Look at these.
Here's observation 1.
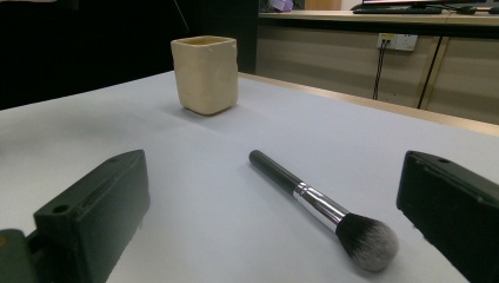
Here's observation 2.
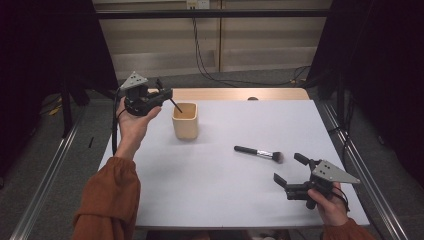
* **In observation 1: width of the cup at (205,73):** 10.1 cm
